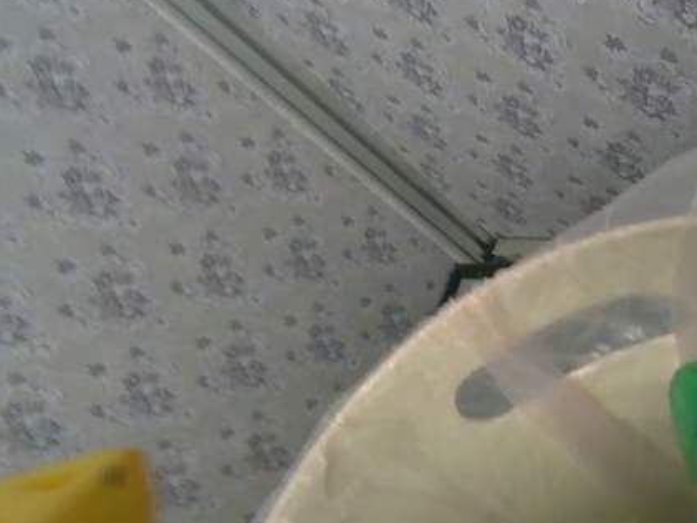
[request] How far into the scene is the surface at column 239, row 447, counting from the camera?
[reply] Depth: 61.7 cm.
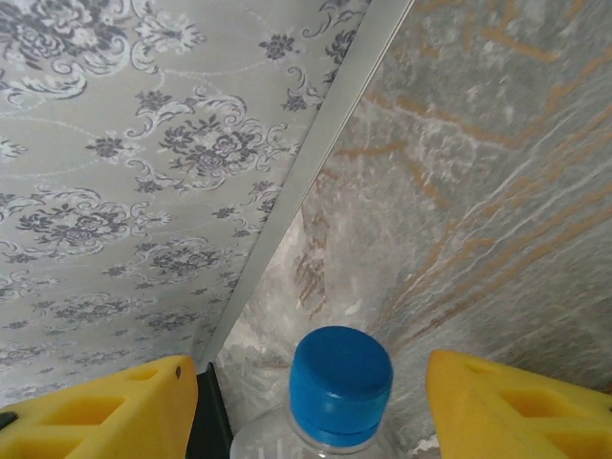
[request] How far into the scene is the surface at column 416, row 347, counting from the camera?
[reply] Depth: 12.2 cm.
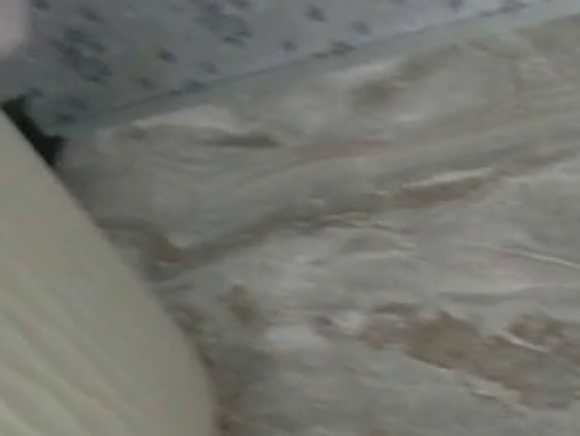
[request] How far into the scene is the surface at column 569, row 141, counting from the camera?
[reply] Depth: 43.8 cm.
